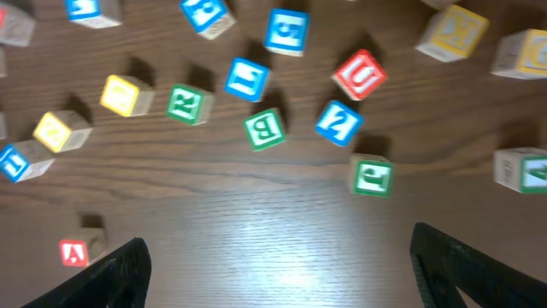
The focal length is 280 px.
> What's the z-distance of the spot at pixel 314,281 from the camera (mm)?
roughly 298 mm
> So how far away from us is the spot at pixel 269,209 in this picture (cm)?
roughly 29 cm
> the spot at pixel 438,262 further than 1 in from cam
yes
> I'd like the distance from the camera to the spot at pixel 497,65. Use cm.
roughly 23 cm
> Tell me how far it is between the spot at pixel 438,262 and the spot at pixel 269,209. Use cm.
roughly 22 cm
